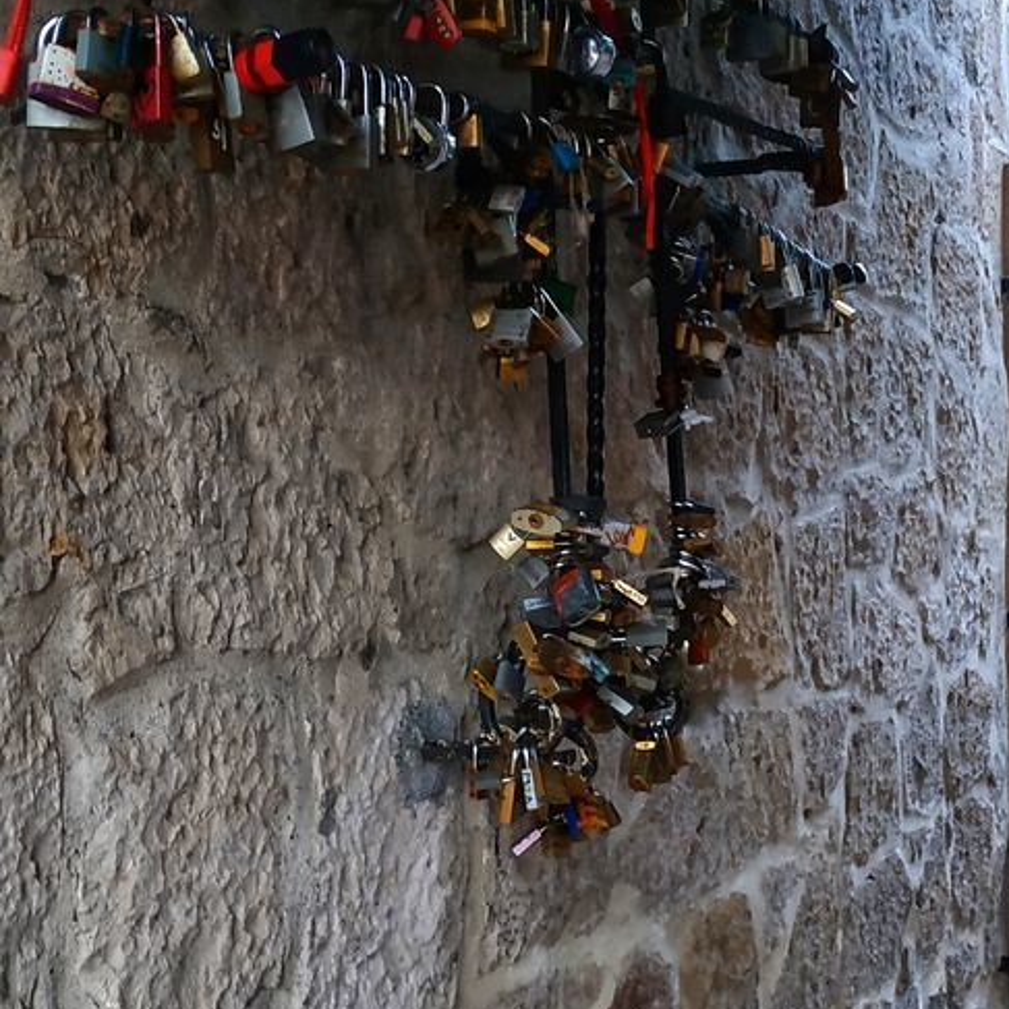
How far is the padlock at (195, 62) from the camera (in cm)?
137.2
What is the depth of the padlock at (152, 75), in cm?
135.7
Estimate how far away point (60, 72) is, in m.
1.304
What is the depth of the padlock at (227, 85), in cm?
141.6
